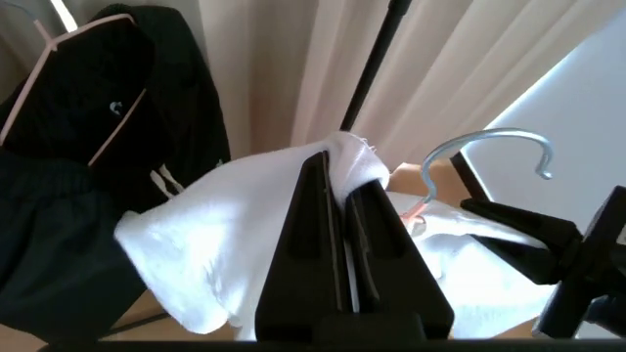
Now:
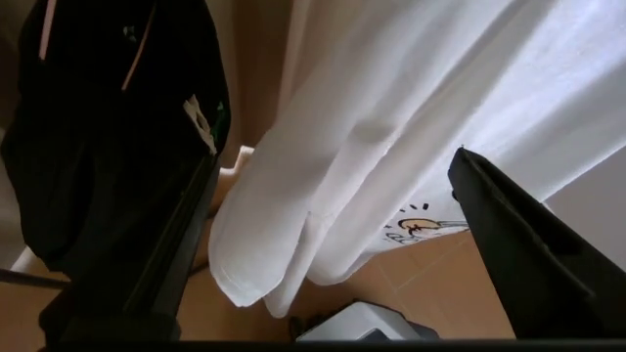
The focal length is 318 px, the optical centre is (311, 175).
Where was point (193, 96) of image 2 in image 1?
[162, 165]
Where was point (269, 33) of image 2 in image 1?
[282, 106]
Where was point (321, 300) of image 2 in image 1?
out of view
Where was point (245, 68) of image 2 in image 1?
[259, 132]
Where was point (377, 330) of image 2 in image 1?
out of view
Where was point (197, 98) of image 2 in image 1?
[168, 167]
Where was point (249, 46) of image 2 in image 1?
[263, 114]
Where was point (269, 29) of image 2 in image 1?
[282, 102]
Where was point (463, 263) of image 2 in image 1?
out of view
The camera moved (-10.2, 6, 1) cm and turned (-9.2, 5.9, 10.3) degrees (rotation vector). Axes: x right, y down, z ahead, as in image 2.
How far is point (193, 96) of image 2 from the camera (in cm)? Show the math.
Match in image 1: (162, 165)
Lens distortion: small
Corrected for the turn = (162, 165) rotated by (9.2, -5.9, -10.3) degrees = (114, 143)
Disparity in x = 114 - 193 = -79 px
Pixels from centre = 114 - 311 = -197 px
Depth = (focal length · move right - pixels from centre · move ahead) / disparity = (318 · (-10.2) - (-197) · 1) / (-79) = (-3243.6 - (-197)) / (-79) = -3046.6 / (-79) = 38.6 cm
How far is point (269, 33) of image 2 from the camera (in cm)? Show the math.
Match in image 1: (282, 106)
Lens distortion: small
Corrected for the turn = (282, 106) rotated by (9.2, -5.9, -10.3) degrees = (229, 59)
Disparity in x = 229 - 269 = -40 px
Pixels from centre = 229 - 311 = -82 px
Depth = (focal length · move right - pixels from centre · move ahead) / disparity = (318 · (-10.2) - (-82) · 1) / (-40) = (-3243.6 - (-82)) / (-40) = -3161.6 / (-40) = 79.0 cm
